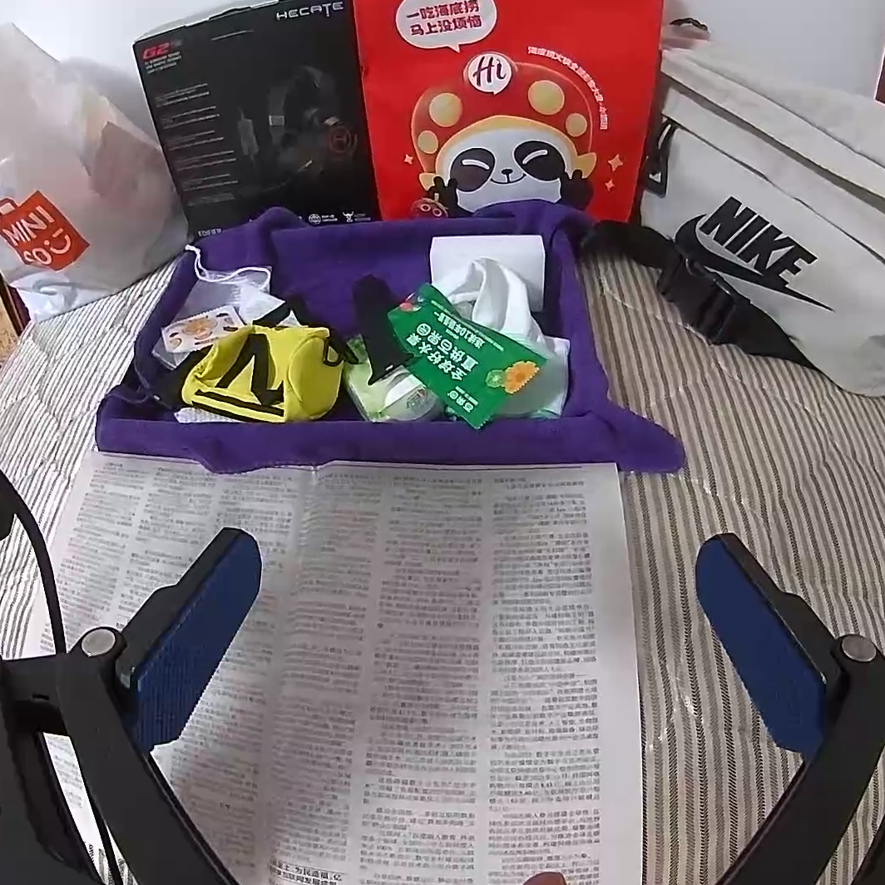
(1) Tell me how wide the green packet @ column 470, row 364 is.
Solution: About 49mm
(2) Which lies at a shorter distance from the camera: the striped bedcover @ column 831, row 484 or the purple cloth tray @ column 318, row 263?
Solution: The striped bedcover
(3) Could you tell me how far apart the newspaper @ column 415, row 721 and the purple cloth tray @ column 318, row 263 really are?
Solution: About 352mm
